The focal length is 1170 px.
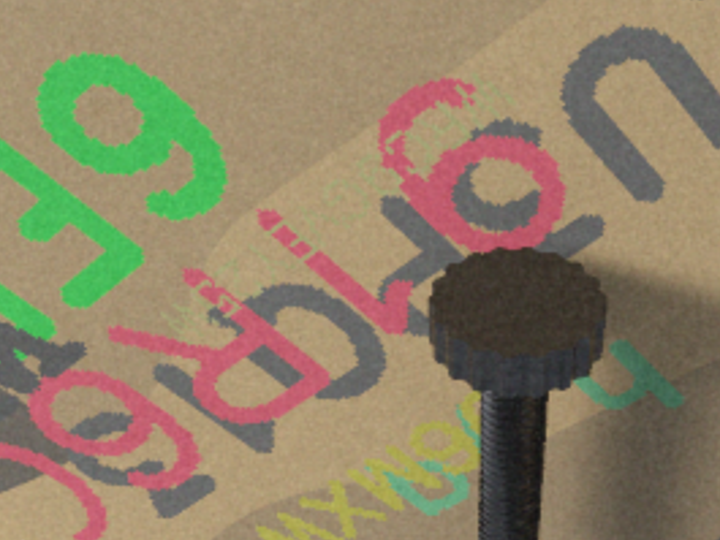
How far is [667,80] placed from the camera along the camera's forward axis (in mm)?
118

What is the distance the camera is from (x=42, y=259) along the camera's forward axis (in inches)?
5.47

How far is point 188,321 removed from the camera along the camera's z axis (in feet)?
0.468

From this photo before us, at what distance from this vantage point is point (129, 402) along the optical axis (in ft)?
0.497

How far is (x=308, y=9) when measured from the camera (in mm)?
118

